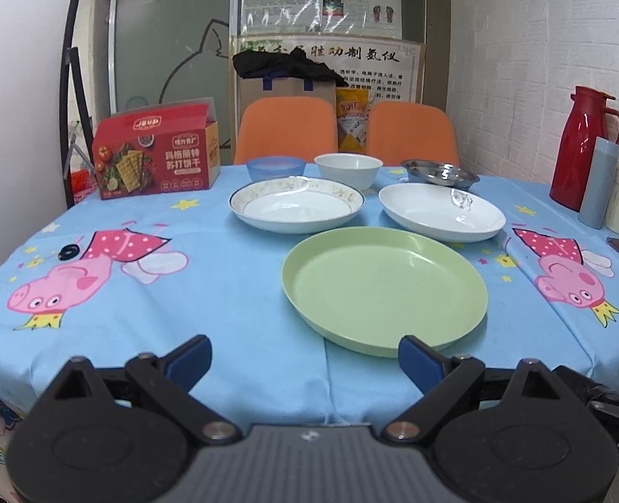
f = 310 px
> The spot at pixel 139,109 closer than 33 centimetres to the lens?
No.
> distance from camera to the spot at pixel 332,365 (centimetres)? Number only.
20.0
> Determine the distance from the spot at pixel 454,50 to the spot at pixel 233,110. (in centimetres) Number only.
114.2
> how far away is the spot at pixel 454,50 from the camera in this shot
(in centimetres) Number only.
118.9
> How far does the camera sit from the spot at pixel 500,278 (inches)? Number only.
11.4
